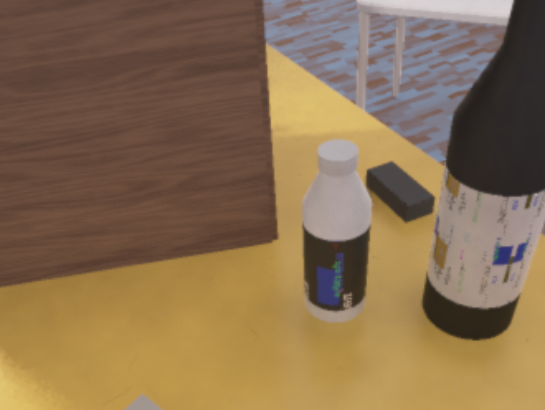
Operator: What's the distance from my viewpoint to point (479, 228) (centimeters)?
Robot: roughly 42.8 centimetres
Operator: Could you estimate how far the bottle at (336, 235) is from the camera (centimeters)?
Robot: roughly 45.8 centimetres
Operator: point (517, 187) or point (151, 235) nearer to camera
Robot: point (517, 187)
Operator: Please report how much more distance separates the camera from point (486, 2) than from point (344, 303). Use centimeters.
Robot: roughly 105.6 centimetres
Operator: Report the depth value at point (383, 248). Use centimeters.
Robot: roughly 59.3 centimetres
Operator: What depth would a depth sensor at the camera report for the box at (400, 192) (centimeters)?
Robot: roughly 62.7 centimetres
